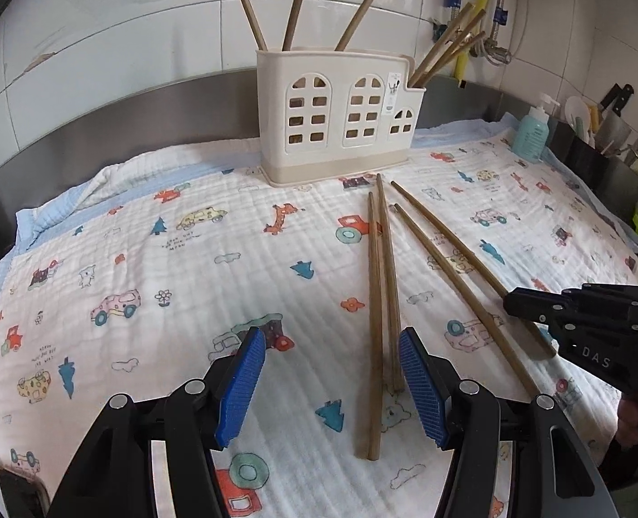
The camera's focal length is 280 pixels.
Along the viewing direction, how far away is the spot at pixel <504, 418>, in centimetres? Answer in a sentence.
The distance between the lens and the spot at pixel <504, 418> is 6.0 cm.
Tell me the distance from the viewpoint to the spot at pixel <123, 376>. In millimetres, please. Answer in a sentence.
The z-distance from the camera to the spot at pixel <123, 376> is 135 mm.
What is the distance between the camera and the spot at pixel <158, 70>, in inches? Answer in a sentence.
The distance from the camera to the spot at pixel <158, 70> is 9.7 in.
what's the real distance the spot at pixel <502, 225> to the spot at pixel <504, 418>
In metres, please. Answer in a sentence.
The actual distance between the spot at pixel <502, 225> and the spot at pixel <504, 418> is close to 0.265 m.
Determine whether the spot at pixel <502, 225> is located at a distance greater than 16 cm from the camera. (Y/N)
Y
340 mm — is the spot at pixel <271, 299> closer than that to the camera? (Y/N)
Y
